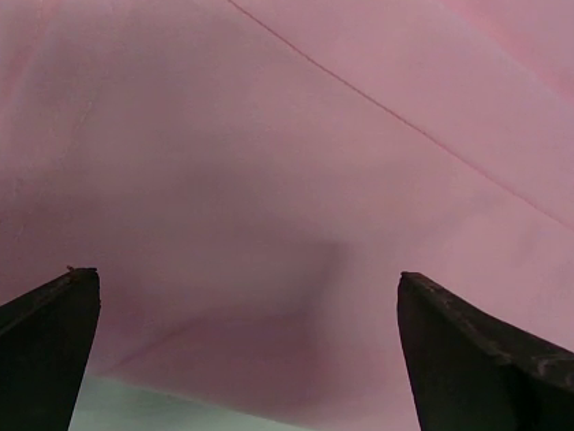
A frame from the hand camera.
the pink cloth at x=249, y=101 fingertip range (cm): 5.4
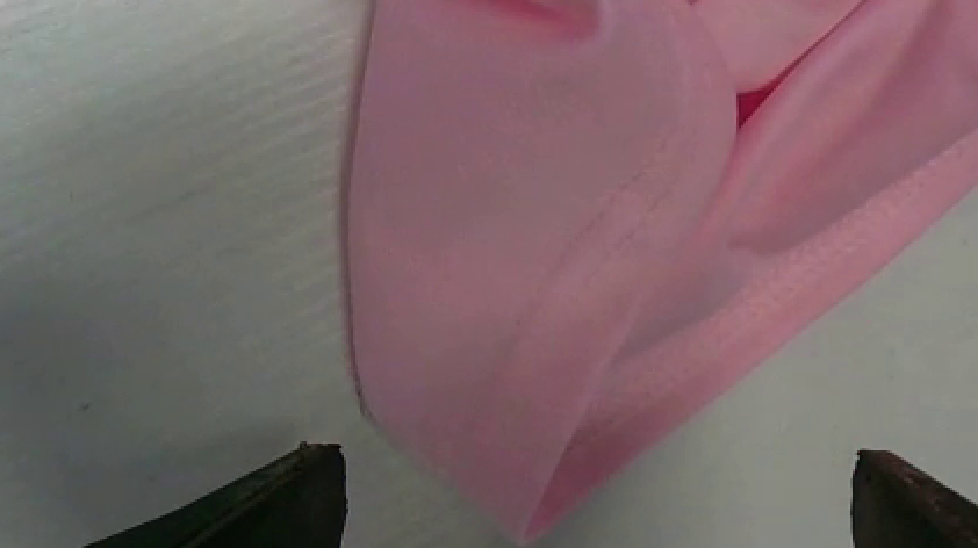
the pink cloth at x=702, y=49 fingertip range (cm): 7.3
